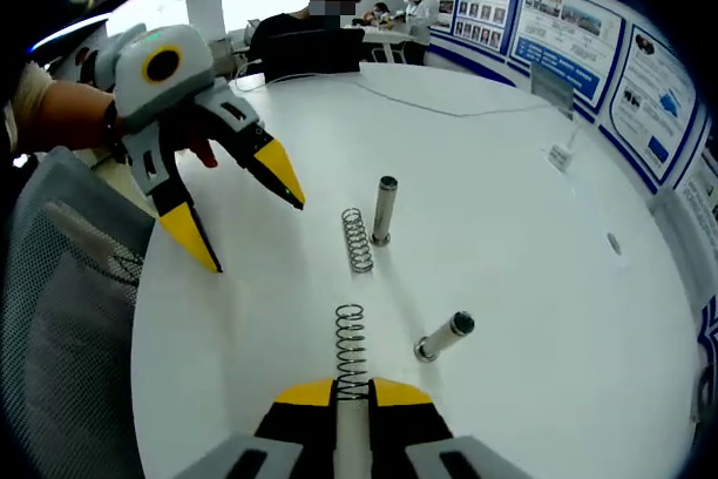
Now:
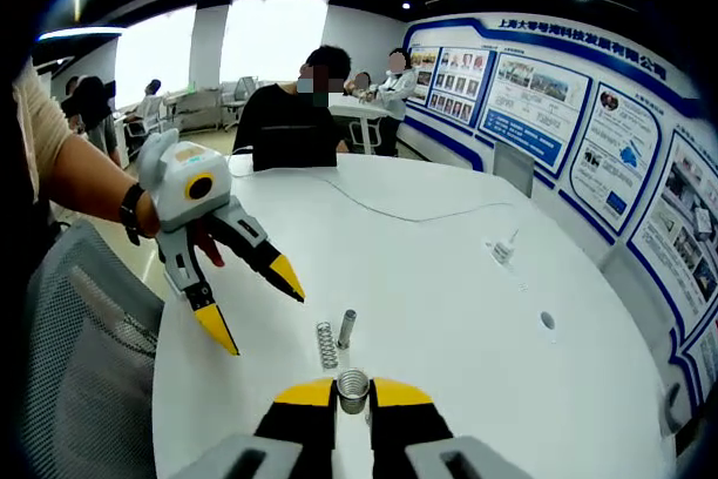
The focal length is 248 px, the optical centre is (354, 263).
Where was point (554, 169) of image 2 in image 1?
[593, 103]
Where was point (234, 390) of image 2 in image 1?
[220, 315]
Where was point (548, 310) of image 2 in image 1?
[614, 233]
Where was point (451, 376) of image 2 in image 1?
[524, 292]
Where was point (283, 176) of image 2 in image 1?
[298, 83]
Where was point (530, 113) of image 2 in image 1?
[564, 43]
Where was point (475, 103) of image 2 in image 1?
[504, 31]
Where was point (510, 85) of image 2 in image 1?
[540, 14]
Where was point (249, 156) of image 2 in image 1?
[260, 75]
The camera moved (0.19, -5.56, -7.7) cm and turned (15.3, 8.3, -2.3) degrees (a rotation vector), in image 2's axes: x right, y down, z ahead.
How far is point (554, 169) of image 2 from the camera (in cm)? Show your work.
In image 1: (593, 103)
Lens distortion: too large to triangulate
Depth ~ 151.7 cm
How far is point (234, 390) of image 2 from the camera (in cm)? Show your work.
In image 1: (220, 315)
Lens distortion: too large to triangulate
Depth ~ 20.1 cm
